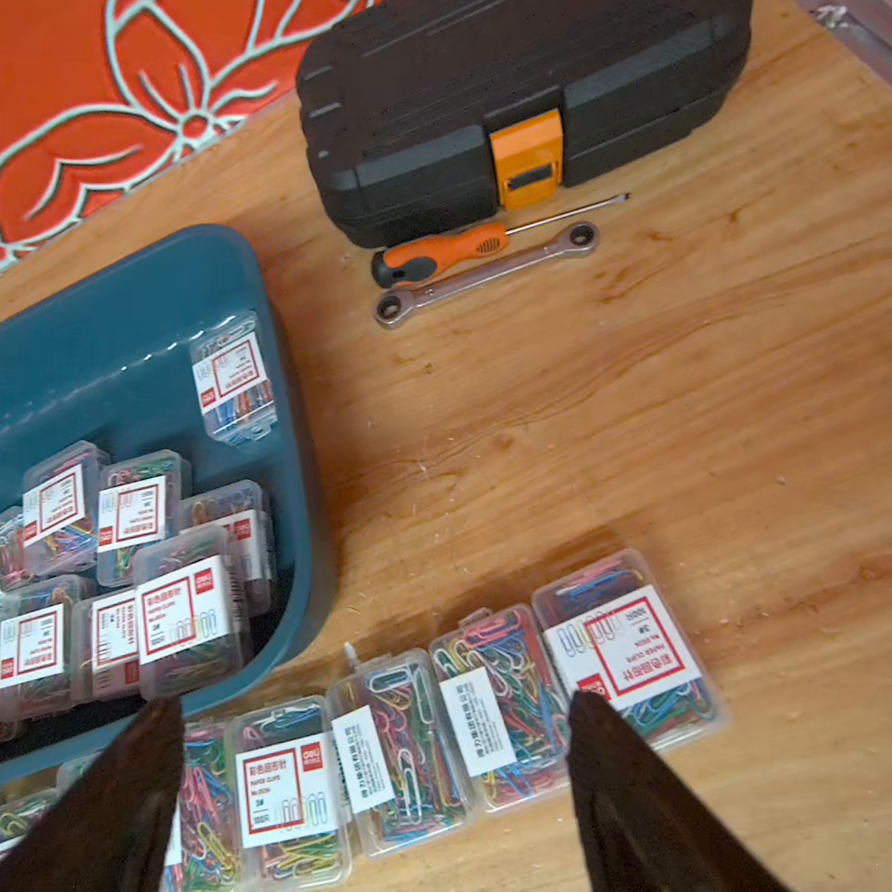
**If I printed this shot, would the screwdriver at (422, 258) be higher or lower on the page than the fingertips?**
higher

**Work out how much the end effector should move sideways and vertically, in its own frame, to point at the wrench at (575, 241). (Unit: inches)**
4.5 right, 1.5 up

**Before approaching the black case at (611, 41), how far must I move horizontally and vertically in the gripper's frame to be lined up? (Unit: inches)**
4.6 right, 5.1 up

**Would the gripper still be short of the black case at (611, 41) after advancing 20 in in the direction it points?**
no

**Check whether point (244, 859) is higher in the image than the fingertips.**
no

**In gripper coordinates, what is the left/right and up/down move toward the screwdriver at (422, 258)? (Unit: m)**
0.024 right, 0.027 up

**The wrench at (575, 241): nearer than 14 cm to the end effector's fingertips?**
no

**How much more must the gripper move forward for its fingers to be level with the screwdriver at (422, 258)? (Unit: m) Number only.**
0.267

